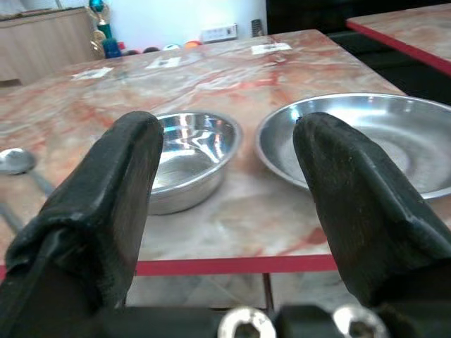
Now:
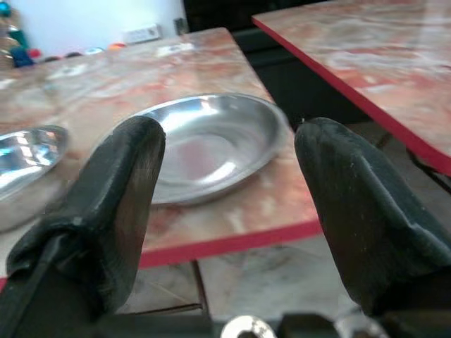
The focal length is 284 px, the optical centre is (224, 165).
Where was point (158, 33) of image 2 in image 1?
[236, 33]
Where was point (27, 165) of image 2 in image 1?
[180, 148]
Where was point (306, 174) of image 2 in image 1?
on the gripper
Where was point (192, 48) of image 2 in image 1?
[290, 48]
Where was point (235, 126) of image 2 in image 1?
[395, 129]
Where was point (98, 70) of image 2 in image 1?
[194, 64]
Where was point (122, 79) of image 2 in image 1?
[225, 73]
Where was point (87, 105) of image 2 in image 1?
[201, 95]
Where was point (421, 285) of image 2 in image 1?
on the gripper
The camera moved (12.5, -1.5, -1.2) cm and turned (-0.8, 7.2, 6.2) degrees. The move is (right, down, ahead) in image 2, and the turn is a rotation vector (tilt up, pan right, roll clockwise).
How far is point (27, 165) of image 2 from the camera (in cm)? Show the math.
Same point in image 1: (180, 148)
Lens distortion: small
Without the rotation = (180, 148) rotated by (0.8, -7.2, -6.2) degrees = (141, 150)
Parallax in x = 141 - 27 = 114 px
Pixels from centre = 141 - 224 = -83 px
Depth = (focal length * move right - pixels from centre * move ahead) / parallax = (284 * 12.5 - (-83) * (-1.2)) / 114 = (3550 - 99.6) / 114 = 3450.4 / 114 = 30.3 cm
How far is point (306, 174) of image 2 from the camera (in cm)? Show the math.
Same point in image 1: it moves with the camera, so can't triangulate
Depth by eye ~ 9.7 cm
